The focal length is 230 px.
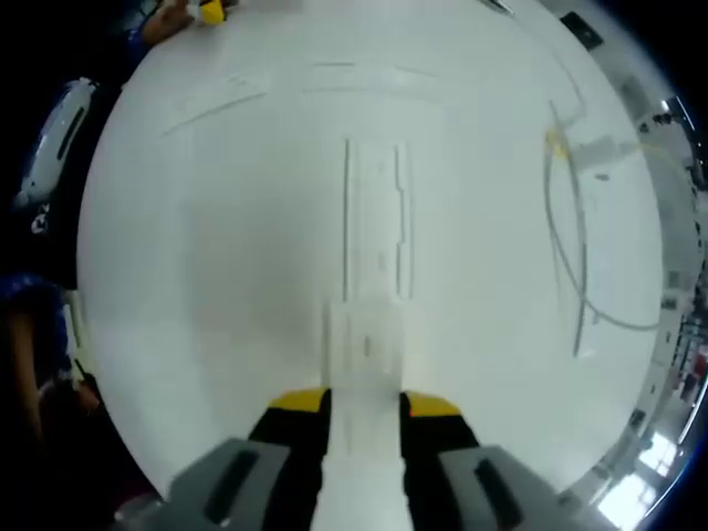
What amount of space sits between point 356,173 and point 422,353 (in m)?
0.123

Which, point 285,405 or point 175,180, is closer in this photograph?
point 285,405

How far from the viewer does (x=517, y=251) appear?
0.146 metres

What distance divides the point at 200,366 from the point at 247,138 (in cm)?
16.7

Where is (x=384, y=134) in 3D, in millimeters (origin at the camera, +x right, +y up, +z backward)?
(16, 98, -133)

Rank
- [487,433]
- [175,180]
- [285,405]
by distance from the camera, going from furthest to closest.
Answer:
[487,433] → [175,180] → [285,405]

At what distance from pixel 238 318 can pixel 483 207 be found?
0.182 meters

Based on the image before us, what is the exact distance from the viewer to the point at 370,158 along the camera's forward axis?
0.437 feet

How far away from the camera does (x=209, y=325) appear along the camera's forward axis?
0.133m

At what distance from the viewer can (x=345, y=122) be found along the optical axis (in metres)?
0.131

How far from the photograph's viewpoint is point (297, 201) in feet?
0.435

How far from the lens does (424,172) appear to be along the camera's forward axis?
0.137 metres

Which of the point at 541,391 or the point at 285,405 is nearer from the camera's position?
the point at 285,405

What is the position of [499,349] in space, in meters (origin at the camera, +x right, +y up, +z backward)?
(0.107, -0.052, -0.150)

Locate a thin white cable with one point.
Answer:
(575, 254)

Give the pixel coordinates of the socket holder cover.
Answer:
(366, 365)

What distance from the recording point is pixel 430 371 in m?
0.146

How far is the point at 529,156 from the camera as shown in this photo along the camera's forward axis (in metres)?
0.142

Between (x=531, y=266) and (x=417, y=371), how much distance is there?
12.1 centimetres
